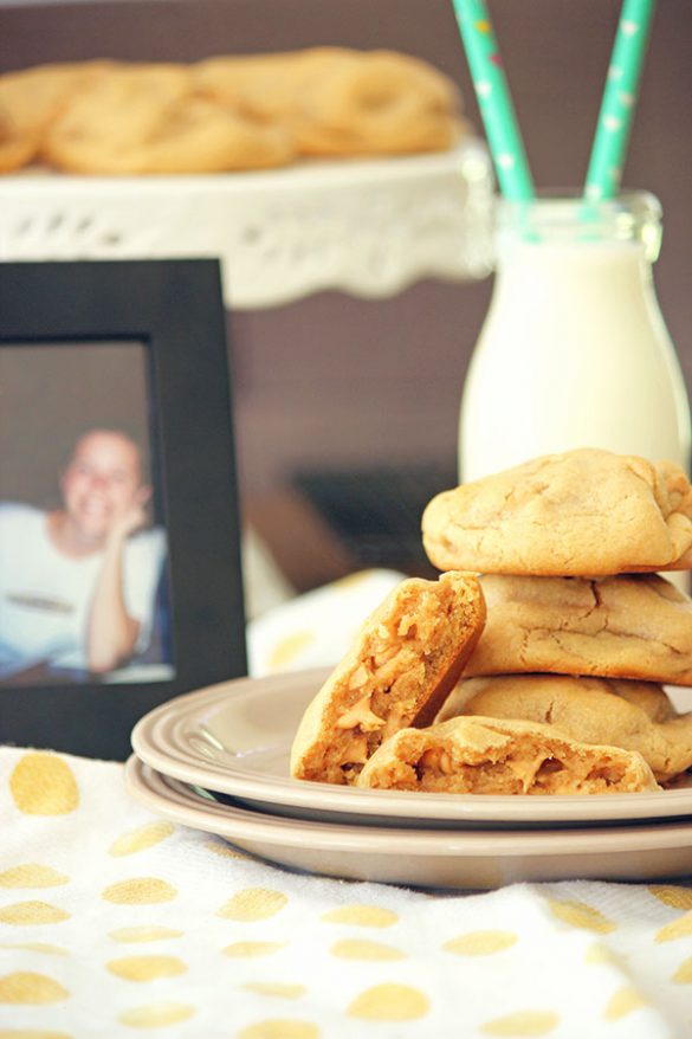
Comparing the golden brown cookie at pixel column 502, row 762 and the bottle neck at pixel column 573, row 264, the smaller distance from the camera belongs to the golden brown cookie.
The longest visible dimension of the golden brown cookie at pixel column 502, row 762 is 6 cm.
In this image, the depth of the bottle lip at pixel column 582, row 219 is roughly 66 cm.
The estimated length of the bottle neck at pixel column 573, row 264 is 5 cm.
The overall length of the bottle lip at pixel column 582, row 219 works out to 5 cm.
